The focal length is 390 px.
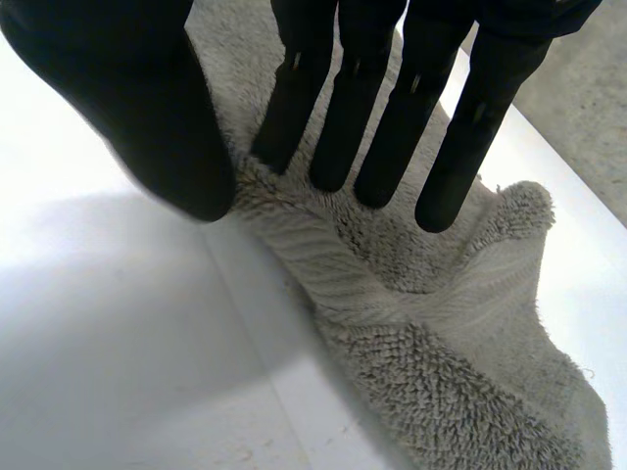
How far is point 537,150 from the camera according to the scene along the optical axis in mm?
462

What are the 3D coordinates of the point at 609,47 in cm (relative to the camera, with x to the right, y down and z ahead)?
(36.2, -22.3, 46.3)

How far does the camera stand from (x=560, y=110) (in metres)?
0.508

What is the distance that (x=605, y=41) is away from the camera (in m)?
0.464

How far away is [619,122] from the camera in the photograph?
1.526 ft

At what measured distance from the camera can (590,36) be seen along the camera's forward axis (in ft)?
1.558

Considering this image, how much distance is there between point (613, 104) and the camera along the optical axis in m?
0.467

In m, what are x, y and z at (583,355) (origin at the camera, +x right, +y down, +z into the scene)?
(0.163, 0.074, 0.228)

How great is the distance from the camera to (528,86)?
532mm

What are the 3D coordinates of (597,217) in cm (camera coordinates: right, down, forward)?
(32.0, -1.6, 42.6)

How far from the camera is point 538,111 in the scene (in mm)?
527

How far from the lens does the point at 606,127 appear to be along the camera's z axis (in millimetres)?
474

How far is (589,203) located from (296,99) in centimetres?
45.5

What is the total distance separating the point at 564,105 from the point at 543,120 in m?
0.030
